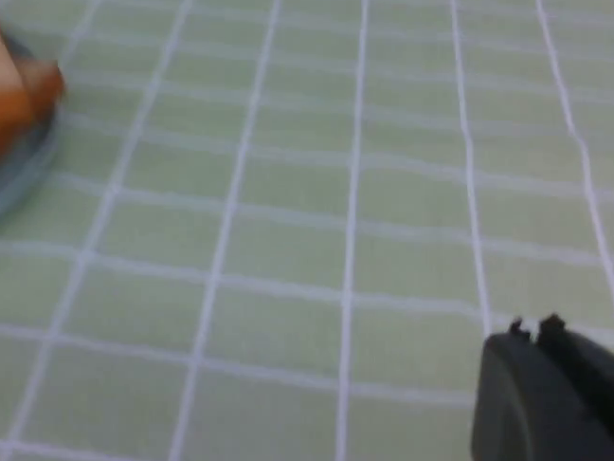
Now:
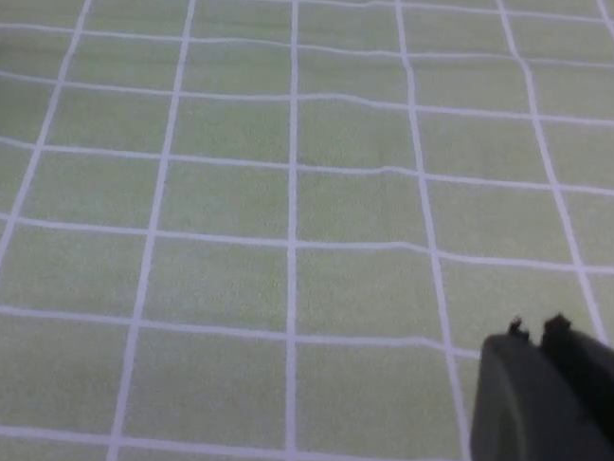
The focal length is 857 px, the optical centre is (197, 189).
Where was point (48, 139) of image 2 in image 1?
[123, 185]
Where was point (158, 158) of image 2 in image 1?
[223, 210]
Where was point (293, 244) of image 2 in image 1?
[348, 296]
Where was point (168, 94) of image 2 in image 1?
[235, 151]
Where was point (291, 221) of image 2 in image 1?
[347, 275]
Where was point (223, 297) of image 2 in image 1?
[278, 344]
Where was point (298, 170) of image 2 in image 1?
[357, 228]
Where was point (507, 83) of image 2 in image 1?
[564, 159]
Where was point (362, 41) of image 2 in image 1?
[423, 111]
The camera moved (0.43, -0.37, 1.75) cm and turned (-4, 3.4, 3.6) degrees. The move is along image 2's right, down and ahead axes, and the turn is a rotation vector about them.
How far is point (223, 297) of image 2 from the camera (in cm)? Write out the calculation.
Match in image 1: (278, 344)
Lens distortion: small
With the camera's turn undone = (278, 344) rotated by (4, -3.4, -3.6) degrees = (234, 279)
Disparity in y = 279 - 297 = -18 px
Pixels from centre = 279 - 189 = 90 px
Depth = (focal length * move down - pixels from centre * move ahead) / disparity = (857 * (-0.37) - 90 * 1.75) / (-18) = (-317.09 - 157.5) / (-18) = -474.59 / (-18) = 26.4 cm
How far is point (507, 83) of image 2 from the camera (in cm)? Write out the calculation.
Match in image 1: (564, 159)
Lens distortion: small
With the camera's turn undone = (564, 159) rotated by (4, -3.4, -3.6) degrees = (503, 79)
Disparity in x = 503 - 507 = -4 px, too small to triangulate
Estimated depth ≈ 35.0 cm
